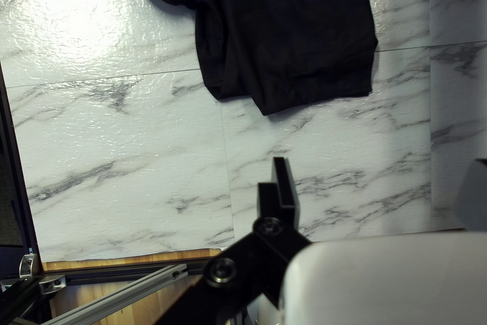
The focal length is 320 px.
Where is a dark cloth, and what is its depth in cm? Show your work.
Location: (286, 49)
Opposite edges: (198, 57), (373, 57)
Size in the image = 373 - 198 = 175 px
Physical size ≈ 24.7 cm
Distance from the camera = focal length × physical size / size in the image = 320 × 24.7 / 175 = 45.2 cm
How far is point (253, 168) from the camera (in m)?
0.48
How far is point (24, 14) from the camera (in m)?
0.44
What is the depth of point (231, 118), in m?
0.47
